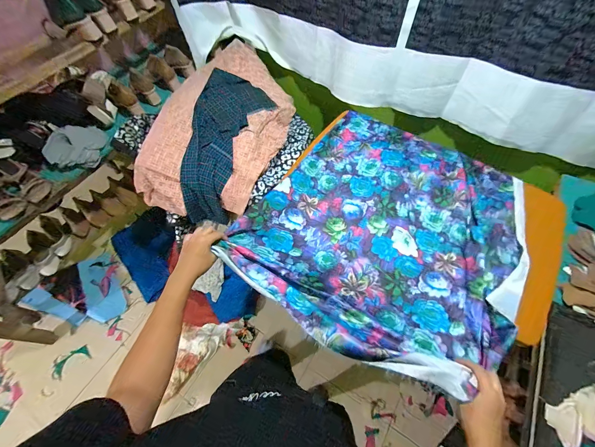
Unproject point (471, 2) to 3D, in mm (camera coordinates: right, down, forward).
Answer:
(503, -639, 734)

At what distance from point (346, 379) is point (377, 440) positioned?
0.809ft

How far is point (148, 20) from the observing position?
1.086 metres

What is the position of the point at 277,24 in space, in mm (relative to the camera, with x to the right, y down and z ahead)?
(-93, -906, 1157)

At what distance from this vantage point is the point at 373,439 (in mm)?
1054

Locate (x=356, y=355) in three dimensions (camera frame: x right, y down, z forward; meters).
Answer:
(0.107, 0.240, 0.462)

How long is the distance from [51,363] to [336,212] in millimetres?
1611

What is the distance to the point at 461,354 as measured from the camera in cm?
47.1

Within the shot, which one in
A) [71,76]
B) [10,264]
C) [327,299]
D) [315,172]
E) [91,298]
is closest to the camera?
[327,299]

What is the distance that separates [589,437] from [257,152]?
112.9 cm

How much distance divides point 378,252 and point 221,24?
125.5cm

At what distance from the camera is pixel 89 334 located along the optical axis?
130.4 cm

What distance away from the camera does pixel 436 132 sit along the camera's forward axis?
1.114m

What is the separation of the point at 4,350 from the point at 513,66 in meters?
2.454

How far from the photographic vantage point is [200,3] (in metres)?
1.103

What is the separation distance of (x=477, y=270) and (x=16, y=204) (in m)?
1.431

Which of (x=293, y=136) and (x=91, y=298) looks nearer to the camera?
(x=293, y=136)

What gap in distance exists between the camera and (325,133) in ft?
2.837

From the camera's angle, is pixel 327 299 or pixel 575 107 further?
pixel 575 107

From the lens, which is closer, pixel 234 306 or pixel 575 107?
pixel 575 107

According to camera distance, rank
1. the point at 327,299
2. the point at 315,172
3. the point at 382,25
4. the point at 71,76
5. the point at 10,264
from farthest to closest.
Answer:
the point at 10,264 > the point at 71,76 > the point at 382,25 > the point at 315,172 > the point at 327,299

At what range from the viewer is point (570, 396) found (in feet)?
1.947

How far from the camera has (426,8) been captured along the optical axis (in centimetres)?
78.8
